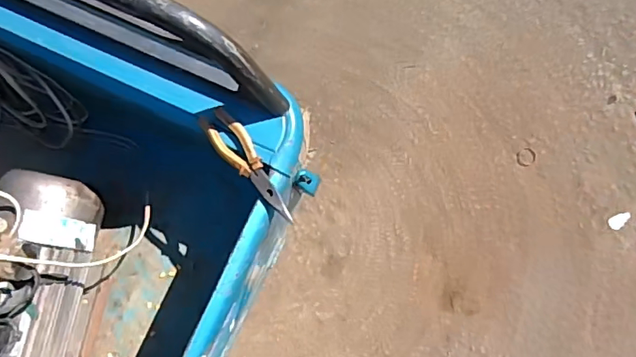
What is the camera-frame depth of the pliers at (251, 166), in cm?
68.8
